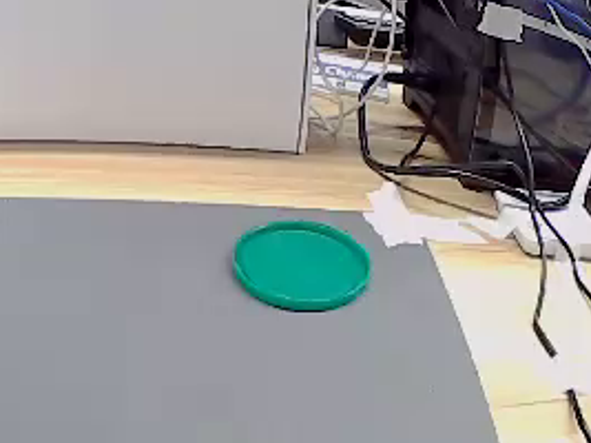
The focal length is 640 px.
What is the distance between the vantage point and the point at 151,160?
19.47 inches

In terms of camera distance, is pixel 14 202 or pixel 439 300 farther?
pixel 14 202

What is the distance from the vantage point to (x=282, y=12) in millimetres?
465

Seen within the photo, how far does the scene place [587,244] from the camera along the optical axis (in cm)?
44.3

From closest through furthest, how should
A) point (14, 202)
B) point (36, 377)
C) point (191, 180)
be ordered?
1. point (36, 377)
2. point (14, 202)
3. point (191, 180)

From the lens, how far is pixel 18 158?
0.482 metres

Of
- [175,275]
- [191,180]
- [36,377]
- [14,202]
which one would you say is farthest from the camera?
[191,180]

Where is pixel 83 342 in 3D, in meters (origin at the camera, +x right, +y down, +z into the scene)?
(-0.109, 0.062, 0.309)

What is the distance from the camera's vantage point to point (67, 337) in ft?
1.020

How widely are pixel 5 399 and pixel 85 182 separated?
22.2cm

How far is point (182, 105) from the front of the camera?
0.502 metres

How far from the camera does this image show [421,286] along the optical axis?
386mm

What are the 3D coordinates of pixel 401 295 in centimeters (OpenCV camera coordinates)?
(6.7, 4.4, 37.7)

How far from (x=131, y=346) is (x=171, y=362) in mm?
24

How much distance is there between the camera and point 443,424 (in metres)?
0.289

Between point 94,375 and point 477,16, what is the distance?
0.395m

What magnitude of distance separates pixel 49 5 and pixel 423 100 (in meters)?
0.368

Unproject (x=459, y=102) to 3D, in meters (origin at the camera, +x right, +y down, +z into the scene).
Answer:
(0.153, -0.106, 0.521)

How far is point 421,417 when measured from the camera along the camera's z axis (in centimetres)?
29.1

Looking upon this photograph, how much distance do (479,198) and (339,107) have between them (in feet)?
0.650

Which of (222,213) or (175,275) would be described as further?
(222,213)

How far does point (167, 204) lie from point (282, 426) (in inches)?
8.18

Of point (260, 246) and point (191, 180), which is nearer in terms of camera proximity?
point (260, 246)
